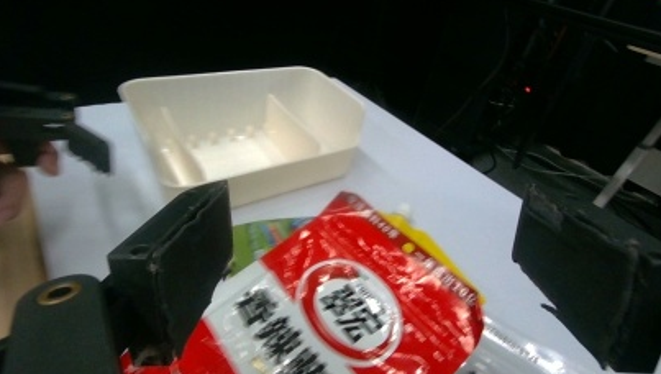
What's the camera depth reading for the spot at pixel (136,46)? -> The depth of the spot at pixel (136,46) is 1134 mm.
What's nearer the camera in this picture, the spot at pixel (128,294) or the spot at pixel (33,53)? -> Comparing the spot at pixel (128,294) and the spot at pixel (33,53), the smaller distance from the camera belongs to the spot at pixel (128,294).
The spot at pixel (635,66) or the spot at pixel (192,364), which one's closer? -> Measured from the camera, the closer of the spot at pixel (192,364) and the spot at pixel (635,66) is the spot at pixel (192,364).
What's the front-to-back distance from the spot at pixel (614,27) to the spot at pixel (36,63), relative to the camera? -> The camera's distance to the spot at pixel (36,63) is greater than its distance to the spot at pixel (614,27) by 177 mm.
